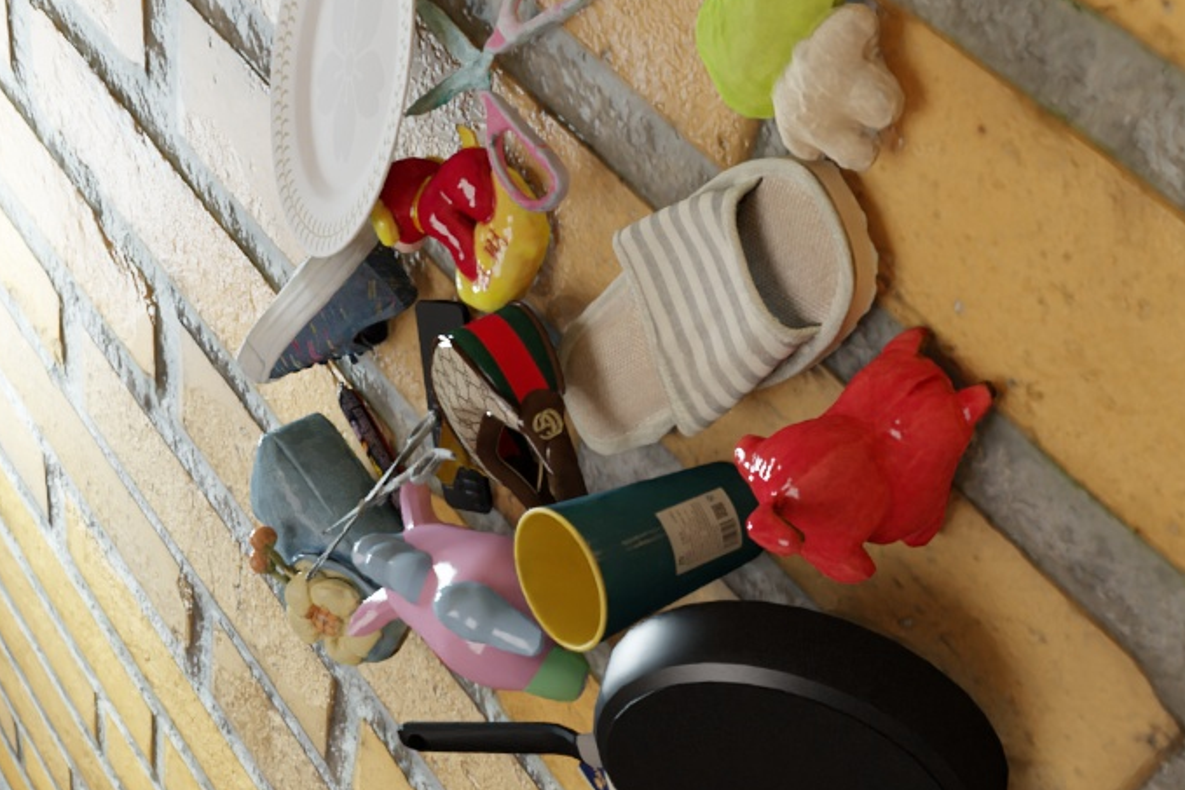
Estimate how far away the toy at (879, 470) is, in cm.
70.0
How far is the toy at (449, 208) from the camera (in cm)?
96.2
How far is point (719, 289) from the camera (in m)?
0.799
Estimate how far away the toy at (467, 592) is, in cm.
99.7
